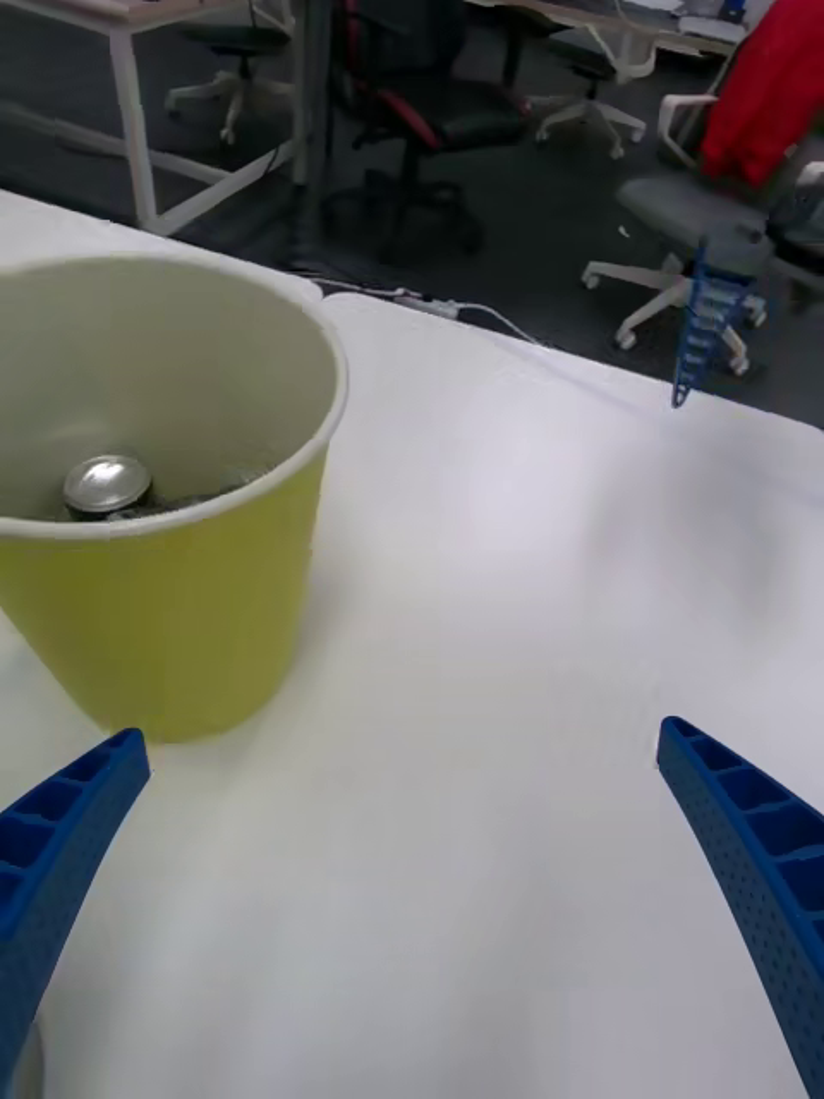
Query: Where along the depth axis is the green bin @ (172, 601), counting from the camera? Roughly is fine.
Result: 289 millimetres.
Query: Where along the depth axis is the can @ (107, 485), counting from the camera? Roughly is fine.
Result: 409 millimetres.
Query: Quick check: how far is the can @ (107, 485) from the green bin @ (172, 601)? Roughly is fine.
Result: 158 millimetres.
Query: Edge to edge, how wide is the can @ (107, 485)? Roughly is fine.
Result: 50 millimetres.
